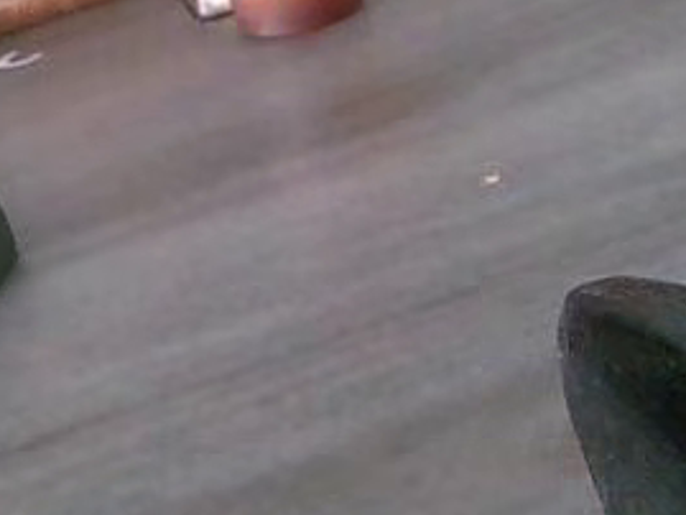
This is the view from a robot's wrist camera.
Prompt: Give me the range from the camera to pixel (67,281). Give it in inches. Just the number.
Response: 10.7

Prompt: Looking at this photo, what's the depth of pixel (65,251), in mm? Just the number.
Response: 288

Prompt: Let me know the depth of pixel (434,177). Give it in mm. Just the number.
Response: 274

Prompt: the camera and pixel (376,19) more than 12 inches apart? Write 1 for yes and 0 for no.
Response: 1

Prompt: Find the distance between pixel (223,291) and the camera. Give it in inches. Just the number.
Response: 9.8

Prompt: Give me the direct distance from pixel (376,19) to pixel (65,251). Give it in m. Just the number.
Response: 0.157

